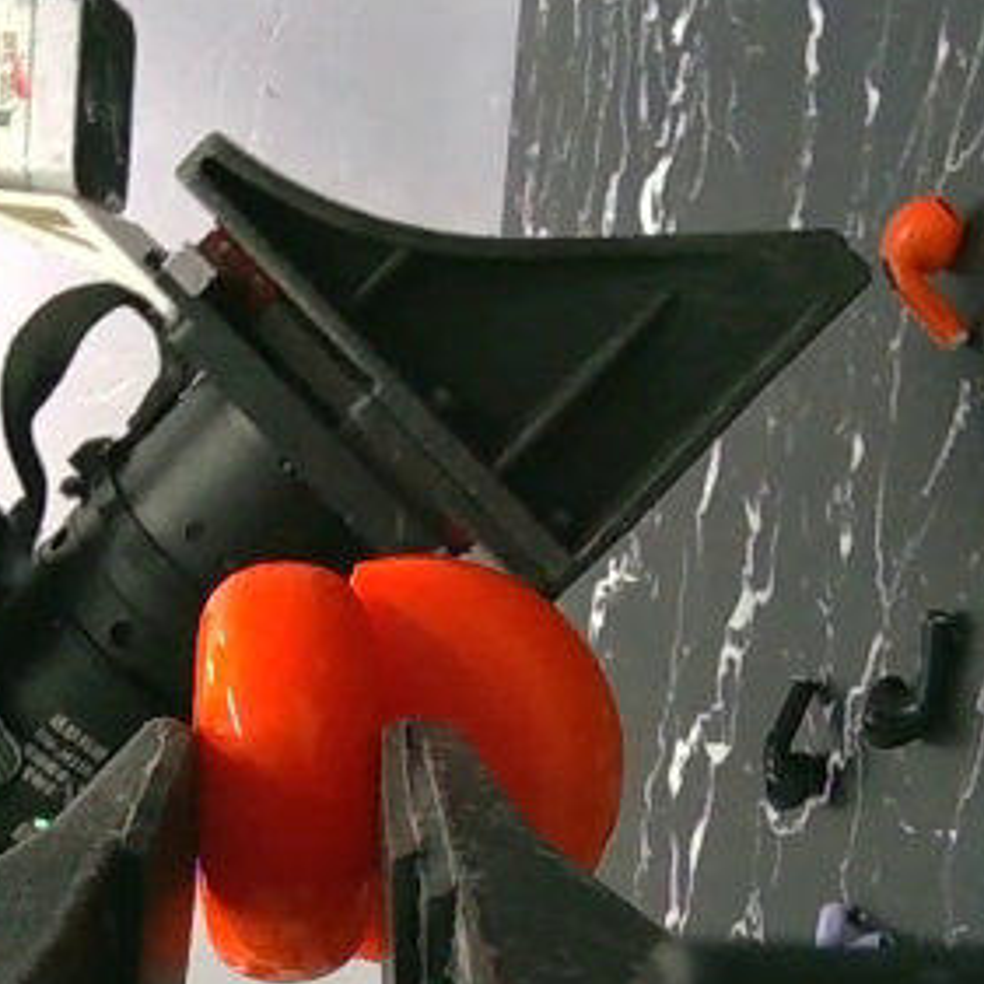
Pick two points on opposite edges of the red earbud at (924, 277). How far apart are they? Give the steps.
Physical span ≈ 2.8 cm
Opposite edges: (919, 197), (928, 330)
Span in pixels = √((928 - 919)² + (330 - 197)²) = 133 px
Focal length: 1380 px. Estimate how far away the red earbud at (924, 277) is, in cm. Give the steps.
Distance = focal length · physical span / span in pixels = 1380 · 2.8 / 133 = 29.1 cm
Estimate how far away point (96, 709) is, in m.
0.275
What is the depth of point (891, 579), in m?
0.309
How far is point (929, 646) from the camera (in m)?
0.283
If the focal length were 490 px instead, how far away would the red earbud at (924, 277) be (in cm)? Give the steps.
Distance = focal length · physical span / span in pixels = 490 · 2.8 / 133 = 10.3 cm
